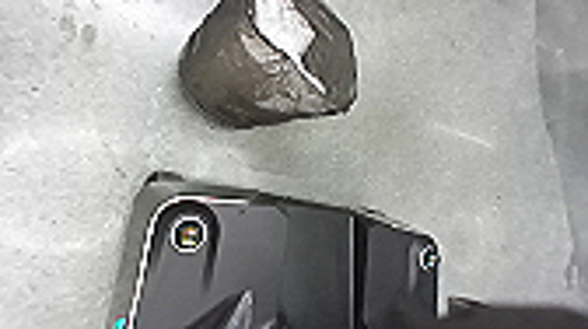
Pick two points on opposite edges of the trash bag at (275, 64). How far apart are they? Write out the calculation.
Physical size ≈ 36.3 cm
Opposite edges: (180, 64), (355, 64)
Size in pixels = 355 - 180 = 175 px
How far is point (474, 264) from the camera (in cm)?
134.5
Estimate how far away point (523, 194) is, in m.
1.53
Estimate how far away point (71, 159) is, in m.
0.67
